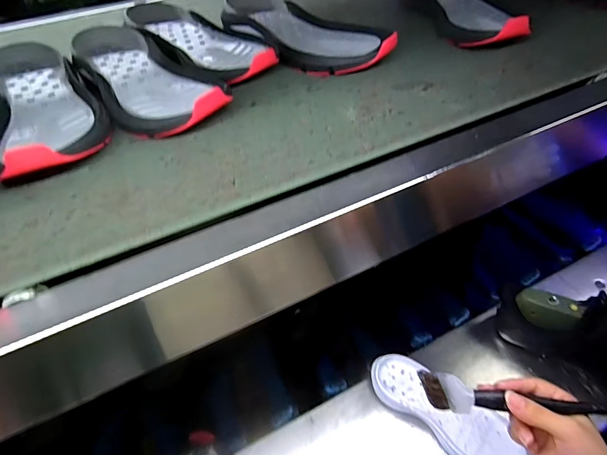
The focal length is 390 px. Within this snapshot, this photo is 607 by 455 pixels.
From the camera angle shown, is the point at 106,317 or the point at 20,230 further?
the point at 106,317

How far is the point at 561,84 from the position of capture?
1.423 ft

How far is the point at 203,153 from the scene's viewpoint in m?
0.42

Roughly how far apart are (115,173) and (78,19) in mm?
551

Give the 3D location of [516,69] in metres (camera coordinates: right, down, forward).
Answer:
(0.276, -0.205, 0.483)

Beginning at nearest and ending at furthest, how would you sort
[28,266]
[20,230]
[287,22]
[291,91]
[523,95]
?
[28,266], [20,230], [523,95], [291,91], [287,22]

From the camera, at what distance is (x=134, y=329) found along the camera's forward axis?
2.113 feet

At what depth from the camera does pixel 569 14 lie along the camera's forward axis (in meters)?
0.63

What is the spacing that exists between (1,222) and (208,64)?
0.32 metres

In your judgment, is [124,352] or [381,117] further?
[124,352]

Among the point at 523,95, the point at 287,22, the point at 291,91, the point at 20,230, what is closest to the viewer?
the point at 20,230

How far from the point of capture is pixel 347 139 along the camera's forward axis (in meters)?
0.41

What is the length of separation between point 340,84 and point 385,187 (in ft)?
0.70

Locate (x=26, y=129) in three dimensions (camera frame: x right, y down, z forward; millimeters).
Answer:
(-305, -108, 451)

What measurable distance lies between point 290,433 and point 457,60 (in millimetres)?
591

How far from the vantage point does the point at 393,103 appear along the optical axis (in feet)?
1.48

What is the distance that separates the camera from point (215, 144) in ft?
1.41

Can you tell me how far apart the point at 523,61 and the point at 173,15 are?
1.787ft

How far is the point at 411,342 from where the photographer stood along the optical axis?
0.72m

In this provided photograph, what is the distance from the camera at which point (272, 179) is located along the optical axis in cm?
37.4

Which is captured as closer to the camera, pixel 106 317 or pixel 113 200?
pixel 113 200

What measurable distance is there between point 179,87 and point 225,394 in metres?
0.48

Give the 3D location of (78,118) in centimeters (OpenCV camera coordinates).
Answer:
(-25.6, -12.5, 46.2)
